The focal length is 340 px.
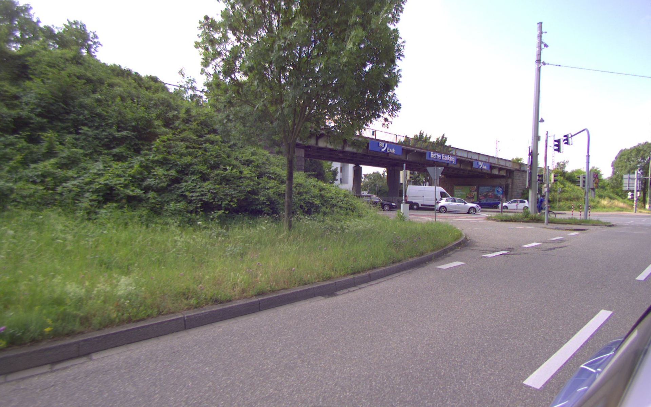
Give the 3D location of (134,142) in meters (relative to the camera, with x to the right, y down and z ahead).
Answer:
(-6.89, -2.03, 12.45)

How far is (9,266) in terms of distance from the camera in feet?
15.9

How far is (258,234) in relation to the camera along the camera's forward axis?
29.2 feet

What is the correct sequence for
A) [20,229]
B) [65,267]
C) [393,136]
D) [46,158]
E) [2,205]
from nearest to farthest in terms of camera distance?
[65,267], [20,229], [2,205], [46,158], [393,136]

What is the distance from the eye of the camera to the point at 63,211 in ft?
26.3

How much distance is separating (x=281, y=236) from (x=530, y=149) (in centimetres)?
1946

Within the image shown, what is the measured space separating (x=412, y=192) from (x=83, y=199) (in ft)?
98.0

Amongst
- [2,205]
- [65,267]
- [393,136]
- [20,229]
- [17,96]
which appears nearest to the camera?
[65,267]

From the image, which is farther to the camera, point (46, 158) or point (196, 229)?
point (46, 158)

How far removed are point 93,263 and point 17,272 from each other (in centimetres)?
96

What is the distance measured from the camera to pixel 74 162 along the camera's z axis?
33.9 feet

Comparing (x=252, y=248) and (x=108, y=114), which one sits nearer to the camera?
(x=252, y=248)

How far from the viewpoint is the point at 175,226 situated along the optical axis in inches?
364

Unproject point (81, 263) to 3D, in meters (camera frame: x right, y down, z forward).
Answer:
(-3.92, 1.00, 5.49)

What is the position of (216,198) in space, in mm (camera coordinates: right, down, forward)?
(-3364, -44, 10806)

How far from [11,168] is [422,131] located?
7354 centimetres

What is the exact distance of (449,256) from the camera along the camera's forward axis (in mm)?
9106

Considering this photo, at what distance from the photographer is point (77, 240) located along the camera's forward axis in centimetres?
658

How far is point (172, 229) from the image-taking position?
8784 mm

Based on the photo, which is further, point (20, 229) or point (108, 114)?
point (108, 114)

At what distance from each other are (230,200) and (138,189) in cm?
286

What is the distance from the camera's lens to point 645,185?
62.2 metres

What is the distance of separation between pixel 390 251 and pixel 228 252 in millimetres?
3769
